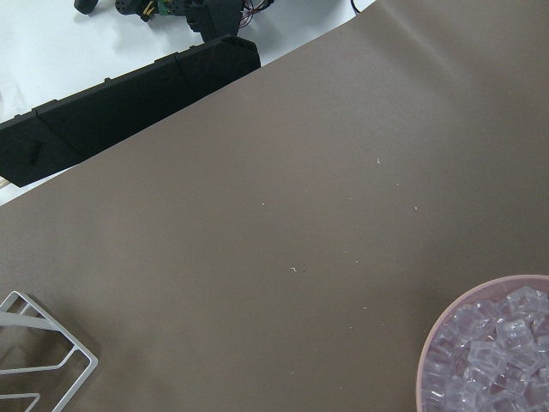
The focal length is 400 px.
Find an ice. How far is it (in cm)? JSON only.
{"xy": [513, 336], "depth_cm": 34.5}
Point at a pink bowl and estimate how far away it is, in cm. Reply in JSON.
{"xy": [494, 289], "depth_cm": 33.4}
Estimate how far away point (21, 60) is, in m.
0.729
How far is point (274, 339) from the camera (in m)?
0.415
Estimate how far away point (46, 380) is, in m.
0.420
